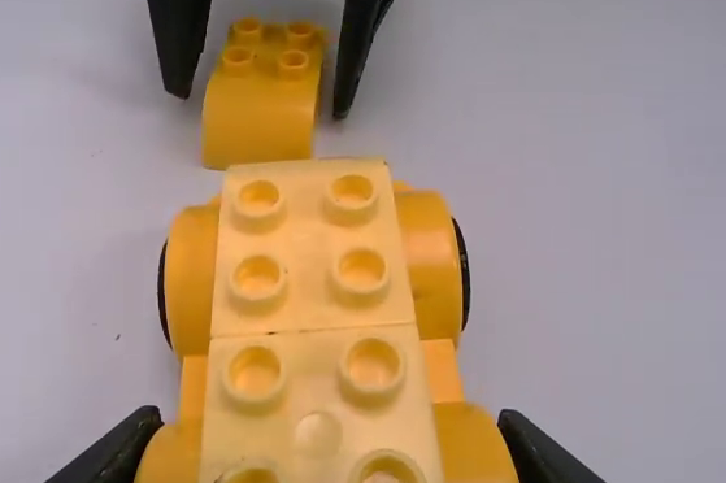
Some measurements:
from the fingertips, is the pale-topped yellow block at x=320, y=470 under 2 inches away yes
